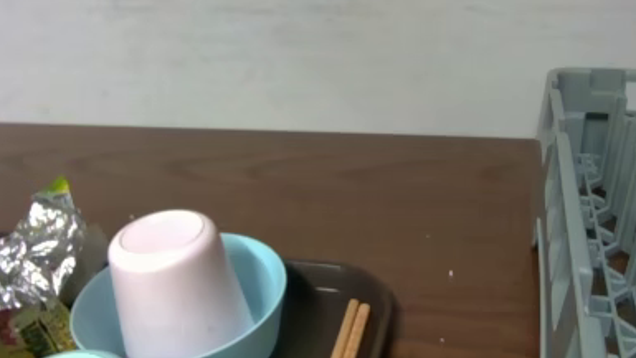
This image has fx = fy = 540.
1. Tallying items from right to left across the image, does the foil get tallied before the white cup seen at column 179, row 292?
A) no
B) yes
A
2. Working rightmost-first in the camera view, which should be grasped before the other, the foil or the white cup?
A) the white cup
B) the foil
A
